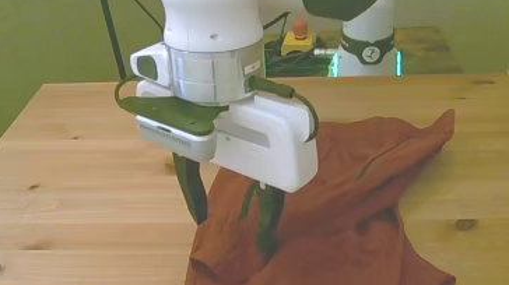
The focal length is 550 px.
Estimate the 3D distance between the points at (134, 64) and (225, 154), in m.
0.122
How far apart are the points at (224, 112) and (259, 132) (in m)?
0.038
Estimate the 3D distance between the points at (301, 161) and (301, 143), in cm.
1.7
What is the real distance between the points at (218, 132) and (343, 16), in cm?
15.5
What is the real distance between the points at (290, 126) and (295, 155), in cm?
2.7
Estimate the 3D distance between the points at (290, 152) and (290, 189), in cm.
3.8
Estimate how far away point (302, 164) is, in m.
0.480
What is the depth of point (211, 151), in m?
0.526
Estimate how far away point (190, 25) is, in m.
0.446
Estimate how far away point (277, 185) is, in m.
0.488
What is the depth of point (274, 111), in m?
0.466
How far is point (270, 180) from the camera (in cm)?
49.1
